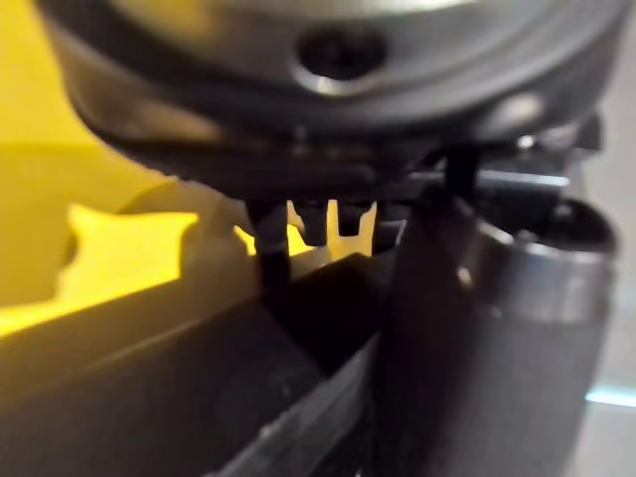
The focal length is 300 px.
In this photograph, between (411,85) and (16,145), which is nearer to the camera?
(411,85)

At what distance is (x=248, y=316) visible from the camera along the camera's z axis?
90mm

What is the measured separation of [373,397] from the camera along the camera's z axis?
0.077 meters

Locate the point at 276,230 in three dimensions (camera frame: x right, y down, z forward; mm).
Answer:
(-21, -9, 113)

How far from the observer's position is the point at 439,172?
0.058 m

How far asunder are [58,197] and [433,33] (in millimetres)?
105

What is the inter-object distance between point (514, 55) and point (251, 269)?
0.107 m

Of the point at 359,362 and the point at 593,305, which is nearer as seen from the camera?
the point at 593,305

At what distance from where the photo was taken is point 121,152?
0.055m

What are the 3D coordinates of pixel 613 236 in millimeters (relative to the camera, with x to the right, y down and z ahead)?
(45, -3, 47)

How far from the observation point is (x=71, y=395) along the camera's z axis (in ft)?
0.304

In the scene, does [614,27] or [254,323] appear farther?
[254,323]

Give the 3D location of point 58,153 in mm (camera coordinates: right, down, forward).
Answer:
(-79, -29, 85)

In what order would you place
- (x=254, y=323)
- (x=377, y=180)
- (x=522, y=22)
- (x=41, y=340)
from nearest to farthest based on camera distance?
(x=522, y=22) < (x=377, y=180) < (x=254, y=323) < (x=41, y=340)

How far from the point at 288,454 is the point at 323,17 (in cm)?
8.5

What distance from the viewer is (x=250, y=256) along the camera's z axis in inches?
5.03

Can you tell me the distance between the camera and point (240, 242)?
131 mm

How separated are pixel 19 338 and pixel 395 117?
152 mm

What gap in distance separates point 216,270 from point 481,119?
0.347 ft

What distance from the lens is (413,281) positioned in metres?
0.060

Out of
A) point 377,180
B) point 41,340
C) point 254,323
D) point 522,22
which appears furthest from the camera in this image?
point 41,340

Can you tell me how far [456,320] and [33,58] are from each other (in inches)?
4.92

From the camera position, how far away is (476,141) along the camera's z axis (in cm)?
5.1
